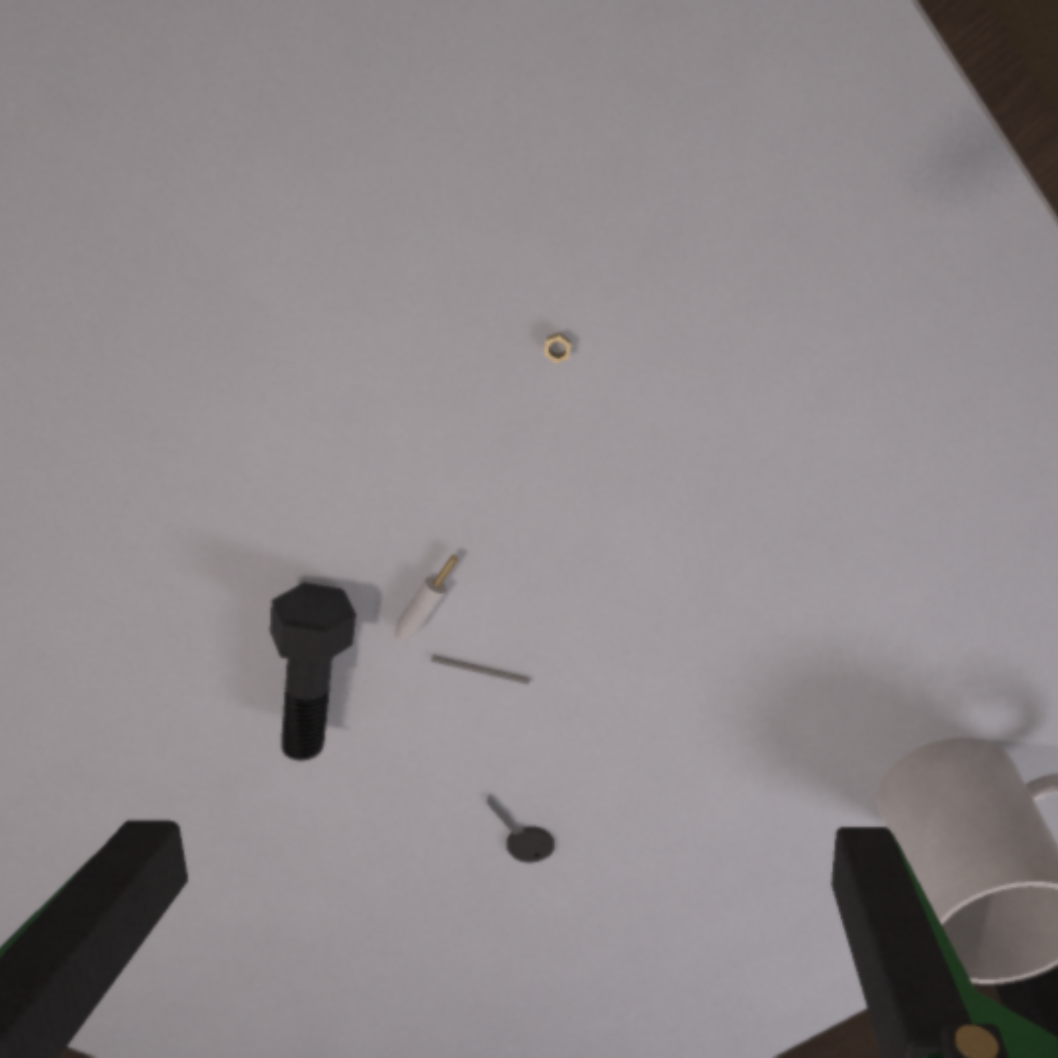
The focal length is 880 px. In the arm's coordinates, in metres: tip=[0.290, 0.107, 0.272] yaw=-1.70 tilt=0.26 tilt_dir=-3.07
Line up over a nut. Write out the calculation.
Nut: at (553, 355)
Going straight down, the gripper lands at: (561, 341)
Error right in the image ≈ -0.002 m
Error up in the image ≈ -0.005 m
Image right, in the arm's axes = (cos(yaw), sin(yaw)) = (cos(-1.70), sin(-1.70)) = (-0.129, -0.992)
Image up, in the arm's axes = (-sin(yaw), cos(yaw)) = (0.992, -0.129)
Move = error right × image right + error up × image up = -0.002 × (-0.129, -0.992) + (-0.005) × (0.992, -0.129) = (-0.005, 0.003) m
Goal = tip + move = (0.290, 0.107) + (-0.005, 0.003) = (0.285, 0.110) m
Length of the move = √((-0.005)² + 0.003²) = 0.006 m
Lined up to begin with (within 0.02 m)? 0.006 < 0.02, so yes
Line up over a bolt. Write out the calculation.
Bolt: at (308, 651)
Going straight down, the gripper lands at: (561, 341)
Error right in the image ≈ -0.111 m
Error up in the image ≈ -0.127 m
Image right, in the arm's axes = (cos(yaw), sin(yaw)) = (cos(-1.70), sin(-1.70)) = (-0.129, -0.992)
Image up, in the arm's axes = (-sin(yaw), cos(yaw)) = (0.992, -0.129)
Move = error right × image right + error up × image up = -0.111 × (-0.129, -0.992) + (-0.127) × (0.992, -0.129) = (-0.112, 0.126) m
Goal = tip + move = (0.290, 0.107) + (-0.112, 0.126) = (0.178, 0.233) m
Length of the move = √((-0.112)² + 0.126²) = 0.169 m
Lined up to begin with (within 0.02 m)? 0.169 ≥ 0.02, so no
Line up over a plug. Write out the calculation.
Plug: at (424, 602)
Going straight down, the gripper lands at: (561, 341)
Error right in the image ≈ -0.064 m
Error up in the image ≈ -0.117 m
Image right, in the arm's axes = (cos(yaw), sin(yaw)) = (cos(-1.70), sin(-1.70)) = (-0.129, -0.992)
Image up, in the arm's axes = (-sin(yaw), cos(yaw)) = (0.992, -0.129)
Move = error right × image right + error up × image up = -0.064 × (-0.129, -0.992) + (-0.117) × (0.992, -0.129) = (-0.108, 0.079) m
Goal = tip + move = (0.290, 0.107) + (-0.108, 0.079) = (0.182, 0.186) m
Length of the move = √((-0.108)² + 0.079²) = 0.134 m
Lined up to begin with (within 0.02 m)? 0.134 ≥ 0.02, so no
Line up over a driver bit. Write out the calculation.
Driver bit: at (480, 669)
Going straight down, the gripper lands at: (561, 341)
Error right in the image ≈ -0.044 m
Error up in the image ≈ -0.164 m
Image right, in the arm's axes = (cos(yaw), sin(yaw)) = (cos(-1.70), sin(-1.70)) = (-0.129, -0.992)
Image up, in the arm's axes = (-sin(yaw), cos(yaw)) = (0.992, -0.129)
Move = error right × image right + error up × image up = -0.044 × (-0.129, -0.992) + (-0.164) × (0.992, -0.129) = (-0.157, 0.065) m
Goal = tip + move = (0.290, 0.107) + (-0.157, 0.065) = (0.133, 0.172) m
Length of the move = √((-0.157)² + 0.065²) = 0.170 m
Lined up to begin with (within 0.02 m)? 0.170 ≥ 0.02, so no
